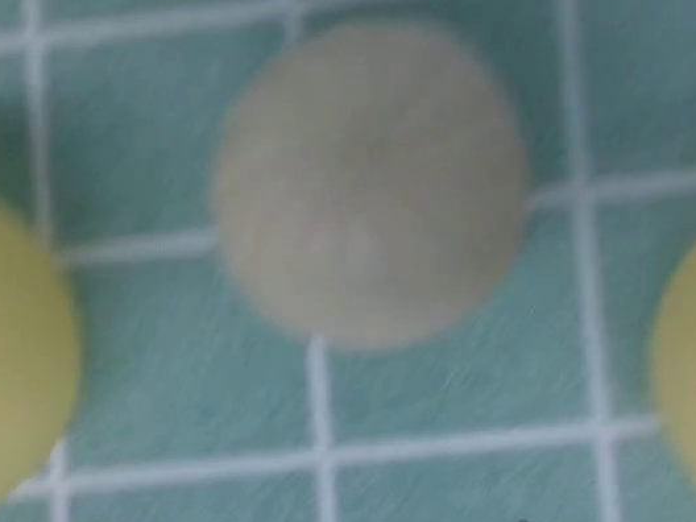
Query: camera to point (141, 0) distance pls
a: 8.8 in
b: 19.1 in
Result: a
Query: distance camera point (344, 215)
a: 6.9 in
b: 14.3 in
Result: a
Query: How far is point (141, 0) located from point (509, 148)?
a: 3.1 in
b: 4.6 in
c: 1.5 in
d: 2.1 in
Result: a
